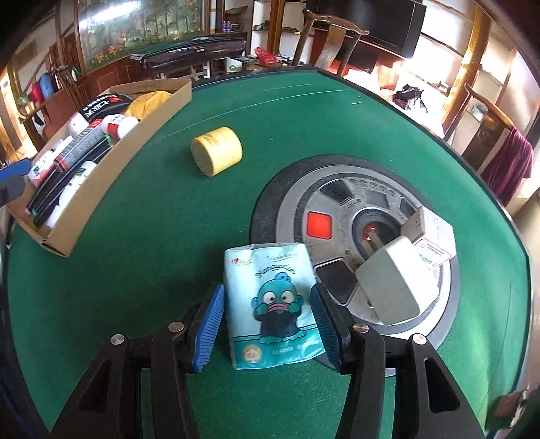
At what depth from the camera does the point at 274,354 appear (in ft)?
0.338

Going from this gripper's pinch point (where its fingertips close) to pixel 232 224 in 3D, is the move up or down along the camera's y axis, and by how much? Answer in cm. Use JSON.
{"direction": "up", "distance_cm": 4.3}

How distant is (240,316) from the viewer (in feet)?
0.360

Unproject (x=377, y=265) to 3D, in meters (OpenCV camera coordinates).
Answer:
(0.069, 0.020, 0.114)

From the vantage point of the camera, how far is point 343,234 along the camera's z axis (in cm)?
16.4

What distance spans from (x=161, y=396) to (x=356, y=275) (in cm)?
13.9

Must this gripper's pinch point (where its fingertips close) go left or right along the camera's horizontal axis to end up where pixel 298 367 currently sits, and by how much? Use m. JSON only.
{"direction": "right", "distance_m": 0.019}

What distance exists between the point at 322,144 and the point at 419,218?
0.484ft

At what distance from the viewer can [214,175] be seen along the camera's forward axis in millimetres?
189

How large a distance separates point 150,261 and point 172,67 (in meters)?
1.642

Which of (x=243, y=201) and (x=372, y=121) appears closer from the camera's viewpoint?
(x=243, y=201)

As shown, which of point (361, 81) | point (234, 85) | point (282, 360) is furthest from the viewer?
point (361, 81)

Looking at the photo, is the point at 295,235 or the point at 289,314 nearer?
the point at 289,314

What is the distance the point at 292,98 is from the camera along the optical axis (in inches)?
12.20

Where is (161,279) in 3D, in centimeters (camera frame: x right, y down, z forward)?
(-7.6, 3.4, 13.3)

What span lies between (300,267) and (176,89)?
0.328m

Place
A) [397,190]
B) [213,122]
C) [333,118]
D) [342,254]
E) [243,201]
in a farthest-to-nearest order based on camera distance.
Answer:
[333,118] > [213,122] > [397,190] > [243,201] > [342,254]

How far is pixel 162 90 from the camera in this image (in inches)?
10.06

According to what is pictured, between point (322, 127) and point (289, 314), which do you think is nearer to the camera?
point (289, 314)

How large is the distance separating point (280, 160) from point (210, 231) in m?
0.108

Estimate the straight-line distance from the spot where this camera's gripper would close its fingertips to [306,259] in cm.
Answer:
3.2

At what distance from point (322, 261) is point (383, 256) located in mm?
51

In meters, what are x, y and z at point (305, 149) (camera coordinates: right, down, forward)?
(0.045, -0.096, 0.223)

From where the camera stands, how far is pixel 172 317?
0.121 meters

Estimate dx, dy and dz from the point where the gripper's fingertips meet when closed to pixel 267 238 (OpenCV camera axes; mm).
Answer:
(0, -32, 28)

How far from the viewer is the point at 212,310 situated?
0.309ft

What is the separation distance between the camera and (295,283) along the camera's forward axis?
0.124m
